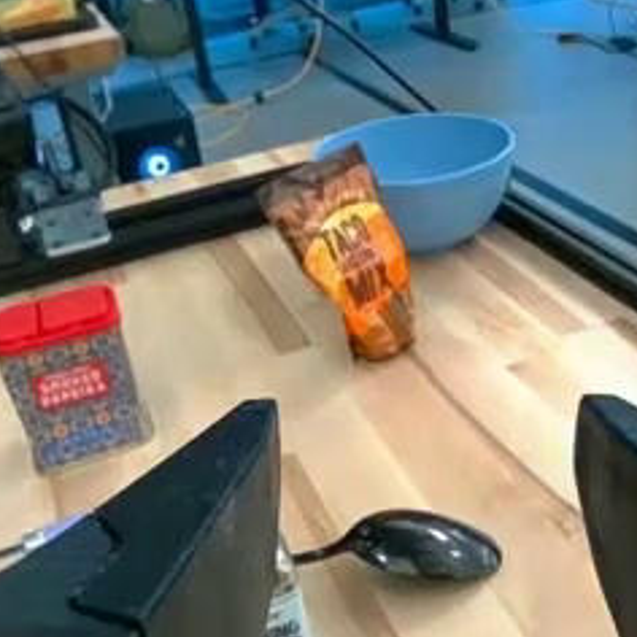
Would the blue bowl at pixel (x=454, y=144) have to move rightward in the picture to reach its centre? no
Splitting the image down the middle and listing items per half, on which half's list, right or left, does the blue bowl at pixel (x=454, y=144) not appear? left
